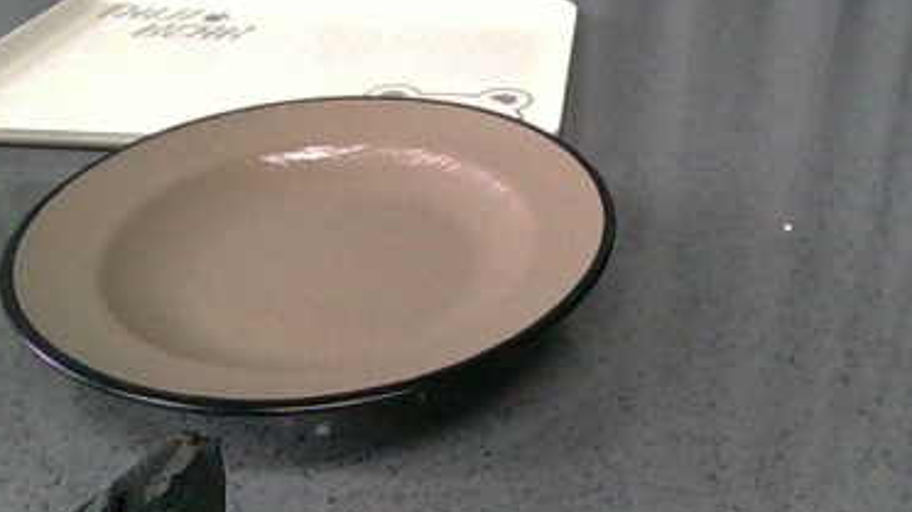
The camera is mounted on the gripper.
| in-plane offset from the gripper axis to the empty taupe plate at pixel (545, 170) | 1 millimeter right / 112 millimeters down |
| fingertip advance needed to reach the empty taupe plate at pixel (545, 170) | 300 millimeters |
